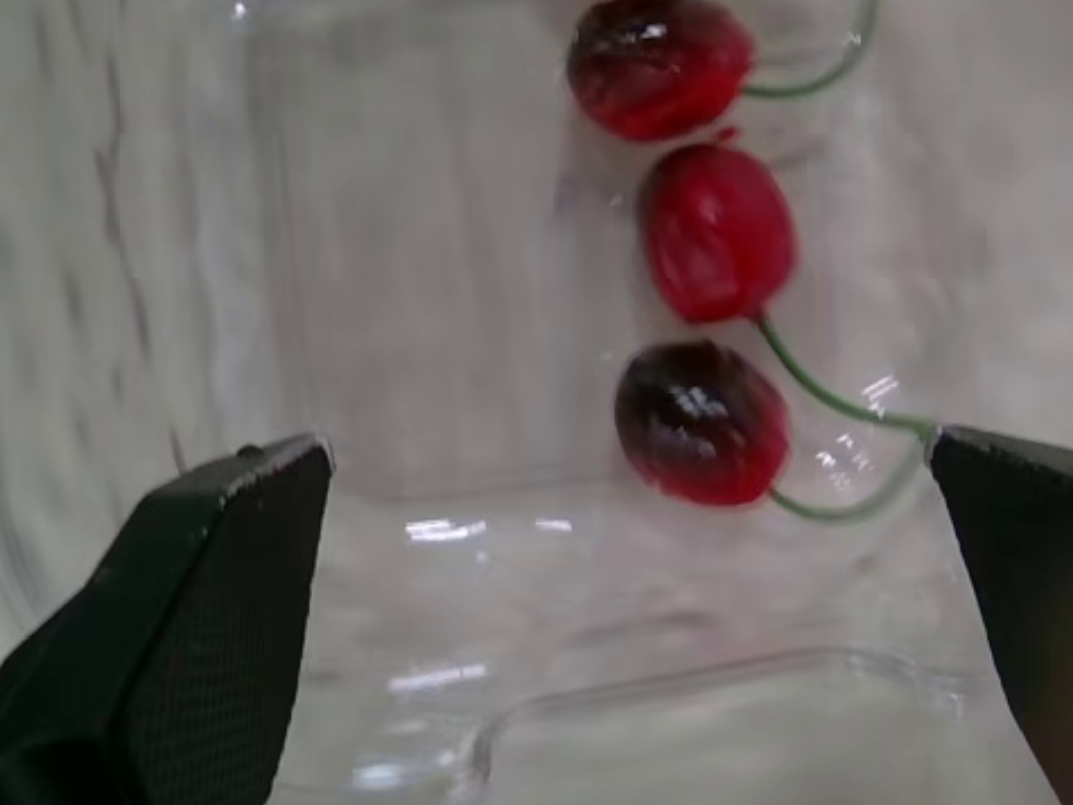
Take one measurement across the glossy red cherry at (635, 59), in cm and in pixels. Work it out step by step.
True span ≈ 2.9 cm
Edges: (574, 39), (737, 93)
Span in the image = √((737 − 574)² + (93 − 39)²) = 172 px
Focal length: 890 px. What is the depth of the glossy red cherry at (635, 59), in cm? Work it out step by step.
Depth = focal length × true span / span in the image = 890 × 2.9 / 172 = 15.0 cm
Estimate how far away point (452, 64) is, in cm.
16.4
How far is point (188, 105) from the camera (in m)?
0.158
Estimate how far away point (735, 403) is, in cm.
14.5
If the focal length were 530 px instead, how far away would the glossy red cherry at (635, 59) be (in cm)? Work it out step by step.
Depth = focal length × true span / span in the image = 530 × 2.9 / 172 = 8.9 cm
